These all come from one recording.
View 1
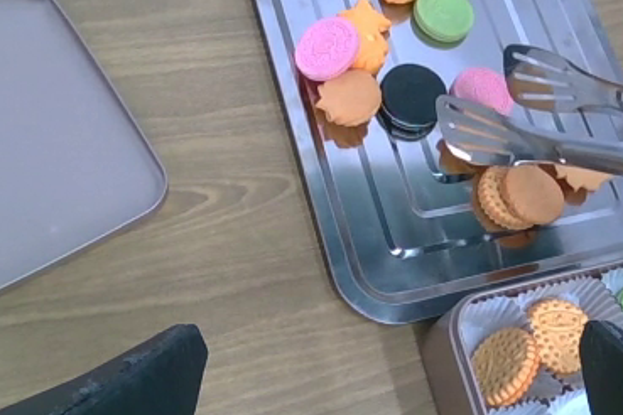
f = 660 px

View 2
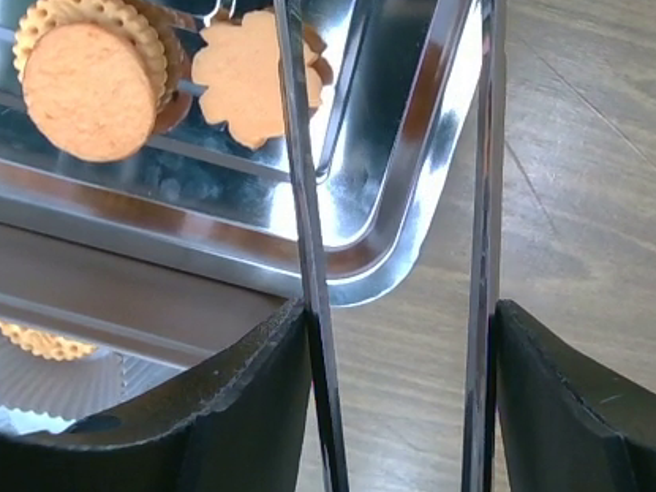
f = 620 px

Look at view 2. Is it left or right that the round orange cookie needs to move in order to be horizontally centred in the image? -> right
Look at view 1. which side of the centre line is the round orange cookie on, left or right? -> right
